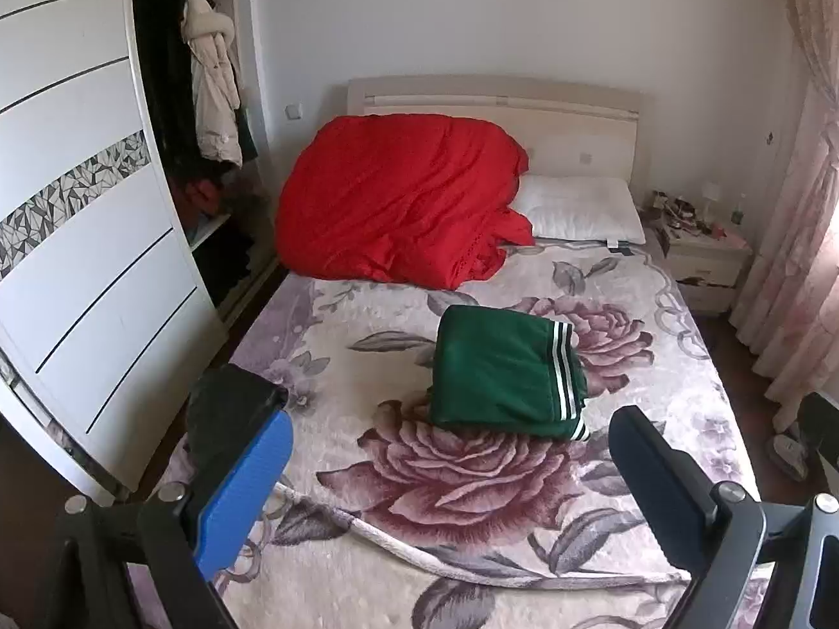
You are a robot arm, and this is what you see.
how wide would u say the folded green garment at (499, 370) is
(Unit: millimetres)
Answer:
311mm
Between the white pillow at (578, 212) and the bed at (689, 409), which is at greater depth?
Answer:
the white pillow
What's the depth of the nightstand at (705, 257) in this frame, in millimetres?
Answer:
1473mm
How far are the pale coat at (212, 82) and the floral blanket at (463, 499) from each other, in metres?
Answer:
1.728m
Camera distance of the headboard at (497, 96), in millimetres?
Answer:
1509mm
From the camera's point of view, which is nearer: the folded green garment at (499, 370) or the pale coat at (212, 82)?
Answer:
the folded green garment
